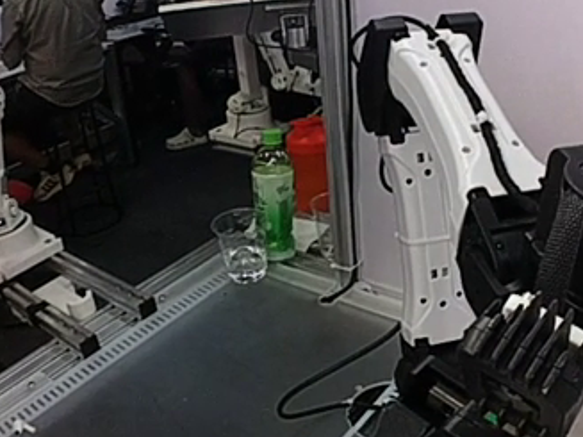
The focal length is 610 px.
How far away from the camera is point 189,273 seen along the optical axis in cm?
97.9

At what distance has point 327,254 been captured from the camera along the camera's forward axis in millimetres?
979

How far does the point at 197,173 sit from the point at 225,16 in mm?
2410

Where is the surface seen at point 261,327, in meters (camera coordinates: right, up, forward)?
(-0.043, -0.151, 0.836)

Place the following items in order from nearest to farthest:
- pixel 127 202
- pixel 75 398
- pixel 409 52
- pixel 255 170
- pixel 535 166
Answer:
pixel 535 166 → pixel 409 52 → pixel 75 398 → pixel 255 170 → pixel 127 202

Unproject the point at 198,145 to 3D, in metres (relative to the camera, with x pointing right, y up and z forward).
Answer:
(-0.575, 0.448, 3.716)

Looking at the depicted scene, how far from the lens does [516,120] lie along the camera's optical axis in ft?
2.16

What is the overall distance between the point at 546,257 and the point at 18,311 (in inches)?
35.21

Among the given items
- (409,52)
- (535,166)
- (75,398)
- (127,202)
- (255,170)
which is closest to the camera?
(535,166)

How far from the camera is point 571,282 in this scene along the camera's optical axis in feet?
0.75

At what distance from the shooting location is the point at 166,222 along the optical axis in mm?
2849

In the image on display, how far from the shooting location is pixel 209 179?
10.619 ft

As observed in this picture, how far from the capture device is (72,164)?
291.3 cm

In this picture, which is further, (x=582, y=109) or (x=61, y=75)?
(x=61, y=75)

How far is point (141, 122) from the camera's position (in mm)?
3864

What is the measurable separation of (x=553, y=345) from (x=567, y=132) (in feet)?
1.82

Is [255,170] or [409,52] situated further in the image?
[255,170]

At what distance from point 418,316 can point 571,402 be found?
40.4cm

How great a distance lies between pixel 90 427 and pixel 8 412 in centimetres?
12.9

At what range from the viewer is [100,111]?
3.26 metres

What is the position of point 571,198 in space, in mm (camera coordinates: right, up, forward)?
(109, 7, 219)

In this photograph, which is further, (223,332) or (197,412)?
(223,332)

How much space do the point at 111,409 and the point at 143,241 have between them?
203.6 centimetres
